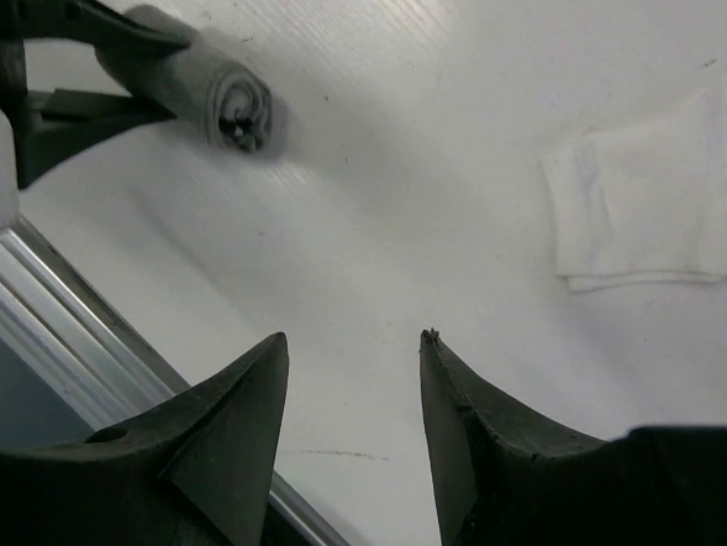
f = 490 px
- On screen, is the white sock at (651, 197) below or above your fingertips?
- Above
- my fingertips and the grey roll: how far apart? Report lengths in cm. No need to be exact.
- 18 centimetres
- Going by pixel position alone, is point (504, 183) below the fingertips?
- No
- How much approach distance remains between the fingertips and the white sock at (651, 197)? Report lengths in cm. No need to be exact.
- 14 centimetres
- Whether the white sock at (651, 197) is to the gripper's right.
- Yes
